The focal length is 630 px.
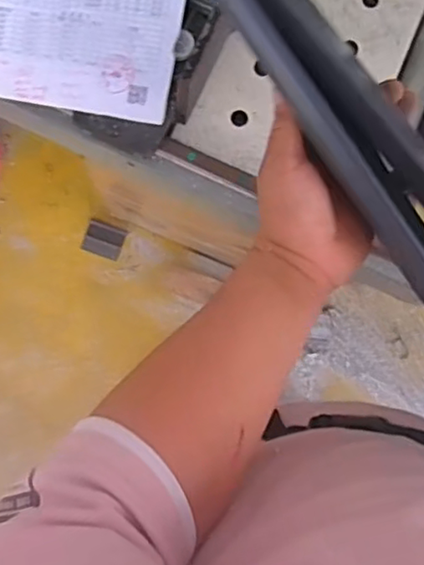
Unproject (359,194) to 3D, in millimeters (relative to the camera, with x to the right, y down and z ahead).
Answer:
(93, -58, 406)

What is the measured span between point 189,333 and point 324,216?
0.114 m

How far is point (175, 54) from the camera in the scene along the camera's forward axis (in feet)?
2.025

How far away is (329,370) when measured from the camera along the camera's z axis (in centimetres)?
145.7

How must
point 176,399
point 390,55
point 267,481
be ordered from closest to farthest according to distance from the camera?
point 176,399 → point 267,481 → point 390,55

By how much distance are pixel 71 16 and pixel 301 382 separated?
1036mm

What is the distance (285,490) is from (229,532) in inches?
1.74

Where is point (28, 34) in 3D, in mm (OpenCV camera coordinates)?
(-191, -258, 621)

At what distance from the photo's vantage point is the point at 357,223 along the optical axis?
16.66 inches

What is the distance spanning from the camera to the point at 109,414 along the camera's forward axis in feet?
1.268

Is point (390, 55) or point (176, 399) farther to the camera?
point (390, 55)

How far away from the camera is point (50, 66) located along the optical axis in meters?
0.624

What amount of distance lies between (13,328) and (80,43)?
0.963 m

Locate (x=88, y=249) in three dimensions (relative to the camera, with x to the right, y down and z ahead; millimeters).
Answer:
(-287, -82, 1448)

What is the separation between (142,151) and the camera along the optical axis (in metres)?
0.642

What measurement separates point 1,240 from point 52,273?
0.138 meters

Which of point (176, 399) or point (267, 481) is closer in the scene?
point (176, 399)

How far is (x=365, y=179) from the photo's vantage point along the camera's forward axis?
1.312 ft

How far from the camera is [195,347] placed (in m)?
0.392

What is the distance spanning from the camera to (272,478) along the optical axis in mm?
432

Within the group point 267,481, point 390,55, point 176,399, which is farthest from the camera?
point 390,55

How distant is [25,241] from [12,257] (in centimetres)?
4.4
